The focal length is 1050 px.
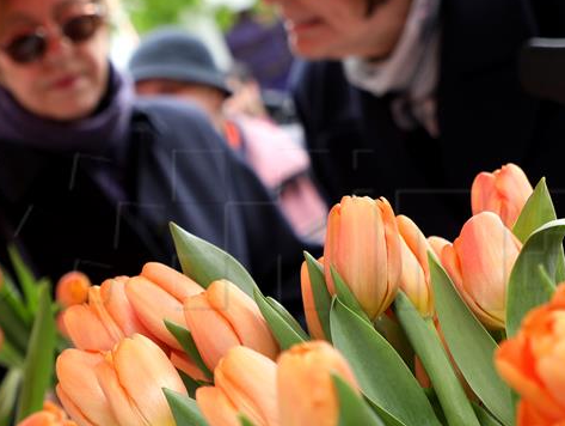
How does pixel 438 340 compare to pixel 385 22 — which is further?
pixel 385 22

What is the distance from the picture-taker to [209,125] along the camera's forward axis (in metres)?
1.91

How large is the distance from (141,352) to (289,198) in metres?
2.26

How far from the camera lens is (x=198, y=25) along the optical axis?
9.59 m

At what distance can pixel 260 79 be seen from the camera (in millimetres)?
6666

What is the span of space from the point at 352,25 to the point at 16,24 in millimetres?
542

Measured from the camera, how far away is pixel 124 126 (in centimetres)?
170

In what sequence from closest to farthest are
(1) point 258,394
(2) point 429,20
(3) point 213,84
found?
(1) point 258,394
(2) point 429,20
(3) point 213,84

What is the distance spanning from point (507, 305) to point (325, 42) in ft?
4.03

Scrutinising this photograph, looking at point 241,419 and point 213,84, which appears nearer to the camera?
point 241,419

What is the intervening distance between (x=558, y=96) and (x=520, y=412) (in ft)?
1.81

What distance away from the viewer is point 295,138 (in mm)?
3454

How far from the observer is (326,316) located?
0.47m

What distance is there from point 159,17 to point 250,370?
8772 millimetres

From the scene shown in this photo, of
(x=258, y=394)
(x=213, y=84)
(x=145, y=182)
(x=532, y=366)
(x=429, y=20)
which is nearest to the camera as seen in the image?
(x=532, y=366)

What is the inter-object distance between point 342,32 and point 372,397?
4.00 ft

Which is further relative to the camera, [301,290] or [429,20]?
[429,20]

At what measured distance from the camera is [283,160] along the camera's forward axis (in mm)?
2817

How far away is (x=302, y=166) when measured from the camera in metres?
2.67

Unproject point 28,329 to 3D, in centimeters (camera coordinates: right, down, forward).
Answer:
(-25, 11, 103)

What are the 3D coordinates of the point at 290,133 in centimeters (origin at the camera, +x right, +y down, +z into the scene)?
(3, -27, 357)

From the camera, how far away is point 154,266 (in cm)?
47

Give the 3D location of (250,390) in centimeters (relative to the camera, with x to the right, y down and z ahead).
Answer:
(-1, 6, 37)
